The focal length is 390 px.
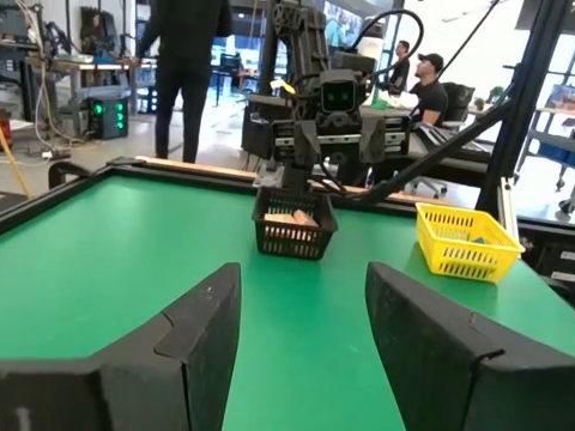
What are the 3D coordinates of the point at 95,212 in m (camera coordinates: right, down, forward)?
(-0.288, -0.004, 0.566)

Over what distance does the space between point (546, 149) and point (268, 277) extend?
4.766 metres

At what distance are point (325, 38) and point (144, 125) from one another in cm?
487.9

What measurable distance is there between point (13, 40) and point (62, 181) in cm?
398.0

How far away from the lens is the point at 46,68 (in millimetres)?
3683

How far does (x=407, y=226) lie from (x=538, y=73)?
1.062 ft

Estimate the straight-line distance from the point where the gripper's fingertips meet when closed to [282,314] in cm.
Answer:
29.7

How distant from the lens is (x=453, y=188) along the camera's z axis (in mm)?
1043

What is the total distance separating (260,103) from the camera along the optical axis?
1233 millimetres

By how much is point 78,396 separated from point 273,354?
0.321m

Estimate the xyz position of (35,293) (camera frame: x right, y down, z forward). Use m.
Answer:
(-0.251, 0.078, 0.370)

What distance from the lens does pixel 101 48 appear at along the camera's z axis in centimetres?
402.2

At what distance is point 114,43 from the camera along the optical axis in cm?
414.3

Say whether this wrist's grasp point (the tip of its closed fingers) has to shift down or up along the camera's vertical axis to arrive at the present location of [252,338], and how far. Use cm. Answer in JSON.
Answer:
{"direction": "down", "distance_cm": 9.3}

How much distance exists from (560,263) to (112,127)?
4433mm

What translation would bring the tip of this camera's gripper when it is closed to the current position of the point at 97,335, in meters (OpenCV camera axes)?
(-0.170, 0.085, 0.218)

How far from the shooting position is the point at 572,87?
4.092m

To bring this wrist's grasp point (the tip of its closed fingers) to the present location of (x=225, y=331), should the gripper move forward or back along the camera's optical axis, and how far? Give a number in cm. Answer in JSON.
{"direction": "back", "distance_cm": 2.9}

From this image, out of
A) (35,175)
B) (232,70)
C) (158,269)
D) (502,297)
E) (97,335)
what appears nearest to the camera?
(97,335)

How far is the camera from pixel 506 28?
364.2 centimetres

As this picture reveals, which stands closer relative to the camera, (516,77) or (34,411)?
(34,411)

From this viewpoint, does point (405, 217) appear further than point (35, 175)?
No

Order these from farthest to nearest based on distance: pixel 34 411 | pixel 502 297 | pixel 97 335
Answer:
1. pixel 502 297
2. pixel 97 335
3. pixel 34 411

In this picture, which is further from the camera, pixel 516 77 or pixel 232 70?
pixel 232 70

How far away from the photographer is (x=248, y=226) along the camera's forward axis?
594mm

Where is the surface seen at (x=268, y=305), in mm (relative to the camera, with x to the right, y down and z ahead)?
(-20, 95, 406)

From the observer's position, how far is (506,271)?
0.507 metres
